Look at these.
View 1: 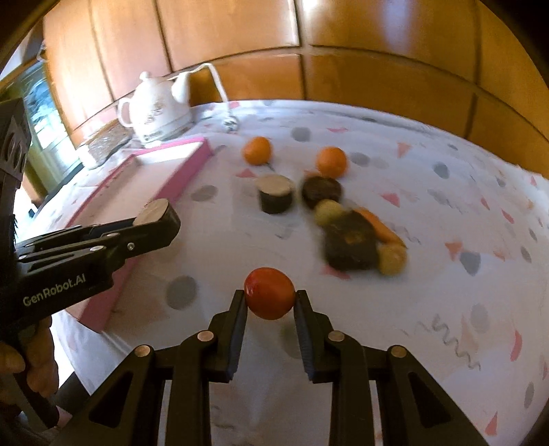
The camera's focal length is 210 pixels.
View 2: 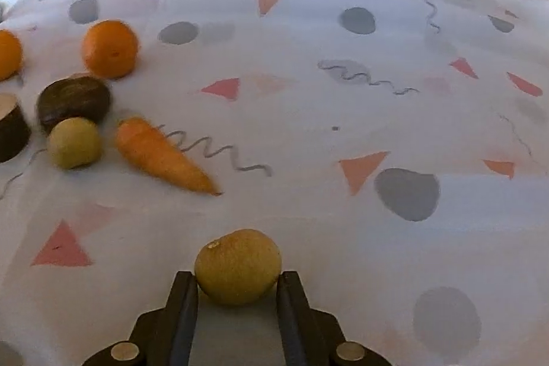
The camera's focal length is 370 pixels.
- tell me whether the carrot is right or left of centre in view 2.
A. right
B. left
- B
